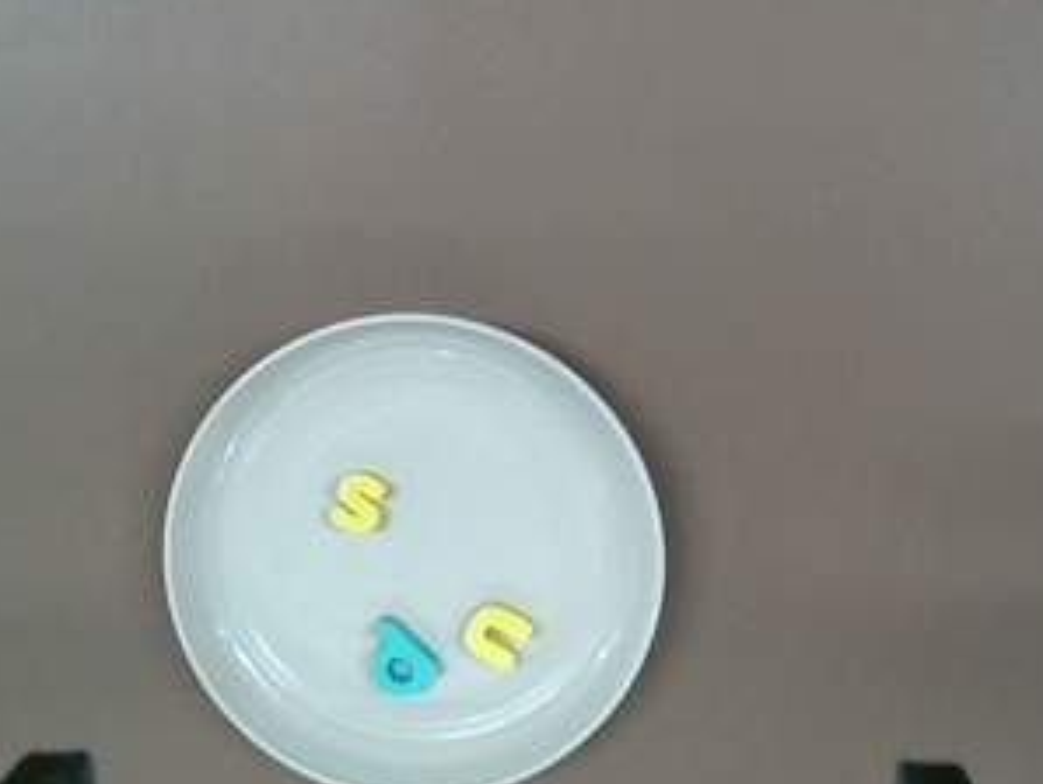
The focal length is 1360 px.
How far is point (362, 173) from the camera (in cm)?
53.9
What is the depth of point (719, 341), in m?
0.54
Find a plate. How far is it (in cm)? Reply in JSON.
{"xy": [404, 470], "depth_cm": 54.7}
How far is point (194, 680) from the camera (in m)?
0.57
